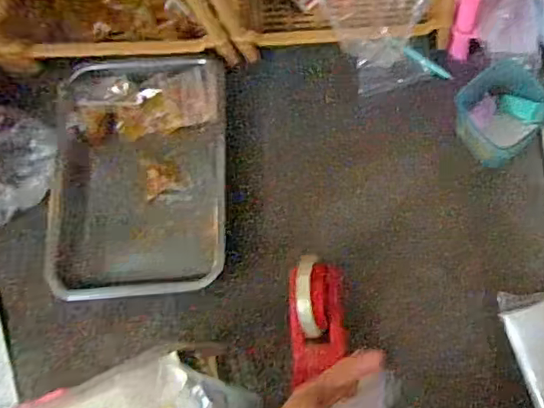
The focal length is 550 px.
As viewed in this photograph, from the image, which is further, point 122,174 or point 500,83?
point 122,174

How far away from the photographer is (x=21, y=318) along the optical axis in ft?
2.595

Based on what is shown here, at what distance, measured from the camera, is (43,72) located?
32.47 inches

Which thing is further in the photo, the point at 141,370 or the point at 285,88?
the point at 285,88

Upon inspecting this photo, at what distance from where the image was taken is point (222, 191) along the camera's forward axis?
2.417 feet

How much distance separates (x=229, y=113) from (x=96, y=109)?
174 millimetres

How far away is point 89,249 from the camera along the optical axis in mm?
771

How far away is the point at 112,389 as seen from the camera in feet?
2.049

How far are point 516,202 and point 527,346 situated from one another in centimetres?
19.6

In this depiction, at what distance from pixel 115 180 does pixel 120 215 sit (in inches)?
1.85

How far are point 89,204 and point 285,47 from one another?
0.325 metres

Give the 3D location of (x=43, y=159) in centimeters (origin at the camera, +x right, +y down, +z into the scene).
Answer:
(-28.2, -5.8, 82.1)

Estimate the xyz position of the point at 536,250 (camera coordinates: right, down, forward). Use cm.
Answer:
(35.1, 6.2, 67.3)

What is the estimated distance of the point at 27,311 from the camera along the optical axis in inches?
31.14

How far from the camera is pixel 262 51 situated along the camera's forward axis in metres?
0.782

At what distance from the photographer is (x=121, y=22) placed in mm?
833

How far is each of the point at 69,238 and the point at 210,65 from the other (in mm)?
280

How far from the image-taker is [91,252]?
771 millimetres

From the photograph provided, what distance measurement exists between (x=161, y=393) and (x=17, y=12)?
52.1 cm

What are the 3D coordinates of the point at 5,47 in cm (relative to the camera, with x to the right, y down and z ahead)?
(-32.1, -19.8, 81.0)
